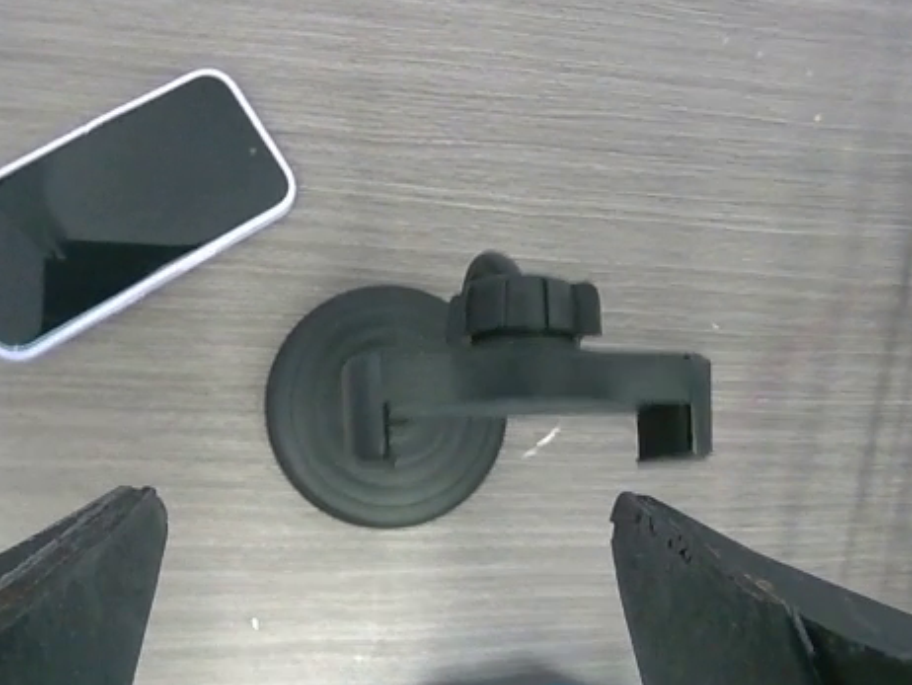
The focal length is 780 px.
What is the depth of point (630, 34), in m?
0.40
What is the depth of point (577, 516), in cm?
37.9
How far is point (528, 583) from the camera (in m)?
0.37
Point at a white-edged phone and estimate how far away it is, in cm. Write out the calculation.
Pixel: (109, 210)
Opposite edges: (66, 135), (153, 290)
Span in the image = sqrt((153 - 66)^2 + (290 - 135)^2) = 178 px
True span ≈ 7.7 cm
Depth = focal length * true span / span in the image = 780 * 7.7 / 178 = 33.7 cm
